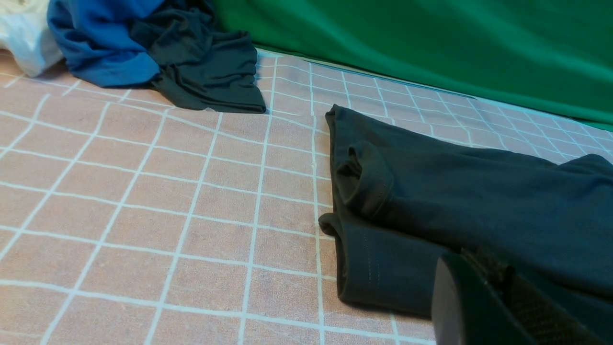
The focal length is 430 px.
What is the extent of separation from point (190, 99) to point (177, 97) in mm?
13

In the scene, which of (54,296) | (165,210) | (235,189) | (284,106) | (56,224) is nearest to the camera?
(54,296)

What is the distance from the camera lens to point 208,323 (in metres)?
0.25

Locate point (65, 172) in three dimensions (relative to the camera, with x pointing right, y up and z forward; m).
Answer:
(-0.180, 0.004, 0.322)

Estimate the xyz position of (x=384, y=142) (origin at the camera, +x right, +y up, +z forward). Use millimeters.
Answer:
(79, 37, 451)

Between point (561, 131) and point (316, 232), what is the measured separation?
49.1cm

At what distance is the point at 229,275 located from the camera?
0.921 ft

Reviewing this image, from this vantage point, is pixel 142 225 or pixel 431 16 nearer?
pixel 142 225

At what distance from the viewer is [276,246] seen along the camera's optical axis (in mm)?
311

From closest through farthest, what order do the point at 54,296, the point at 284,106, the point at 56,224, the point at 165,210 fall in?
1. the point at 54,296
2. the point at 56,224
3. the point at 165,210
4. the point at 284,106

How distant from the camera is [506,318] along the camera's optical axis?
88mm

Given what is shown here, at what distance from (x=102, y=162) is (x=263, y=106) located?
6.98 inches

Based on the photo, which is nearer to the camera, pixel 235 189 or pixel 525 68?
pixel 235 189

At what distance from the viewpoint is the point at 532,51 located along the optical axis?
2.099ft

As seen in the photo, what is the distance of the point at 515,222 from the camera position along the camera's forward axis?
337mm

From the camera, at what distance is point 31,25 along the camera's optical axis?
1.305ft

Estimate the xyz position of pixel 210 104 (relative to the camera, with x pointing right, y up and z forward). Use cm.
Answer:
(-10.1, 7.6, 44.6)

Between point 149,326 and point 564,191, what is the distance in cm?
38.1

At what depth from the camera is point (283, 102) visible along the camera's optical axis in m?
0.50

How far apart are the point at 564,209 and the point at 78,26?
474mm

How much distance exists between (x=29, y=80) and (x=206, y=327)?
0.32m

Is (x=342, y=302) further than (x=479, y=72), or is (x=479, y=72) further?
(x=479, y=72)

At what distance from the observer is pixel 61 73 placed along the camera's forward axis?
436 millimetres
